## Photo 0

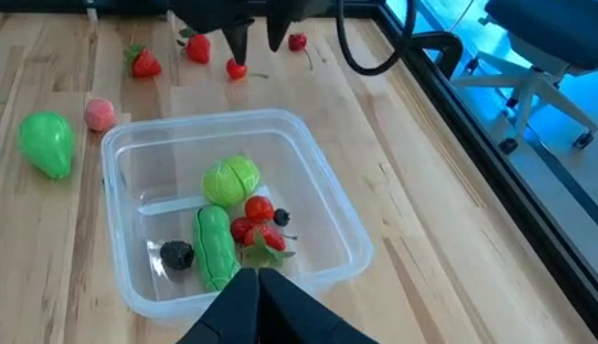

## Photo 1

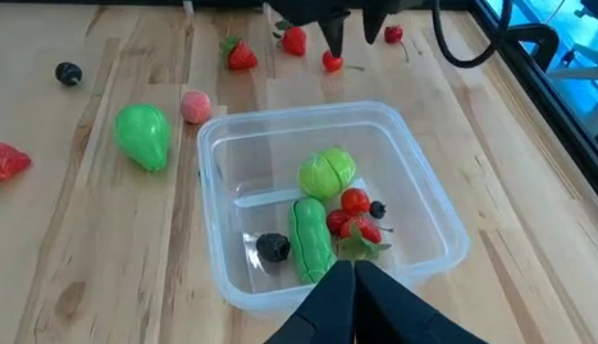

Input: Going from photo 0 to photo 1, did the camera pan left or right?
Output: Left.
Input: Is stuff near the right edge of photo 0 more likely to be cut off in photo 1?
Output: Yes.
